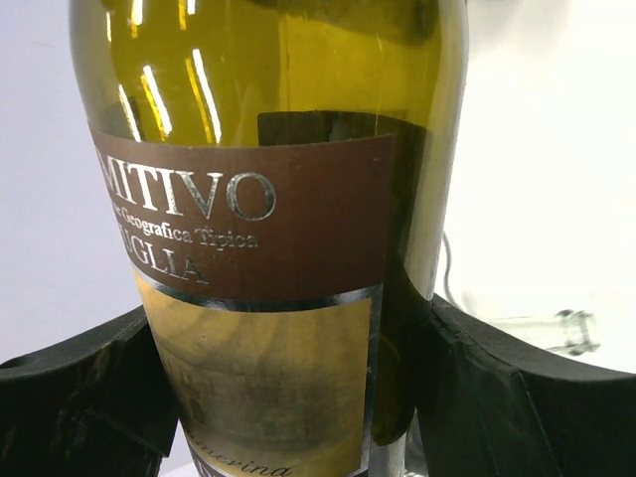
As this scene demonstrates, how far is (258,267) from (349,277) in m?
0.016

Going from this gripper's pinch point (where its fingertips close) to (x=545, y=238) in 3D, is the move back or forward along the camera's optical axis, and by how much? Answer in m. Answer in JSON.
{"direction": "forward", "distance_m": 0.177}

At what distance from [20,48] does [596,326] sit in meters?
0.689

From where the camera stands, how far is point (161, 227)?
0.064 meters

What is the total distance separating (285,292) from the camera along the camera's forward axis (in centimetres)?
6.6

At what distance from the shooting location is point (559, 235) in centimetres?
31.7

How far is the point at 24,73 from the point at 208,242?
0.591 m

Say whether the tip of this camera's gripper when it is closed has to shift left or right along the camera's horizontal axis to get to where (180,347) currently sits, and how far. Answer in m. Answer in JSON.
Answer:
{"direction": "left", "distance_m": 0.022}

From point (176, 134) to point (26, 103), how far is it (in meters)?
0.581

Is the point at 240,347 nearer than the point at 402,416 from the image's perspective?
Yes

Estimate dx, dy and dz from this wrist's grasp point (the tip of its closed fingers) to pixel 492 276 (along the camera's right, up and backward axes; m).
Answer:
(0.171, -0.013, -0.221)

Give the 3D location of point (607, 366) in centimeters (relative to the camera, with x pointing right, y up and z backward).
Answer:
(22.3, -9.5, -29.9)

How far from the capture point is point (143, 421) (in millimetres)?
99

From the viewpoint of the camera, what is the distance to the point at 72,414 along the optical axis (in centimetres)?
7.1

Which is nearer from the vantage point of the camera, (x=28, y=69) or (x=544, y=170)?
(x=544, y=170)

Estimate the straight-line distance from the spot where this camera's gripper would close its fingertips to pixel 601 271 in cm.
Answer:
26.5

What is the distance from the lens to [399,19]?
2.14 inches

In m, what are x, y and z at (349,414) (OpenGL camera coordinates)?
(0.006, -0.038, -0.086)

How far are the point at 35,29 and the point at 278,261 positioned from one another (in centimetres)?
61.4

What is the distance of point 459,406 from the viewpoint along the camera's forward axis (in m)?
0.091

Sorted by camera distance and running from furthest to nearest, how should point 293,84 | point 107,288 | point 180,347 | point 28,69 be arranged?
point 107,288
point 28,69
point 180,347
point 293,84

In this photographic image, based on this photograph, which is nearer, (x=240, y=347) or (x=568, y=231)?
(x=240, y=347)

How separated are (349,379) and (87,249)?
1.887 ft

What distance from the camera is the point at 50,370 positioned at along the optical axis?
0.070 m

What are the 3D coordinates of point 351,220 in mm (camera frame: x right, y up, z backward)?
(5, 4, -62)

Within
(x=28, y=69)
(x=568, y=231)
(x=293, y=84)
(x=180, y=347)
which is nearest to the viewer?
(x=293, y=84)

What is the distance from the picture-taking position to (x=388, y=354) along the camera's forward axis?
3.27 inches
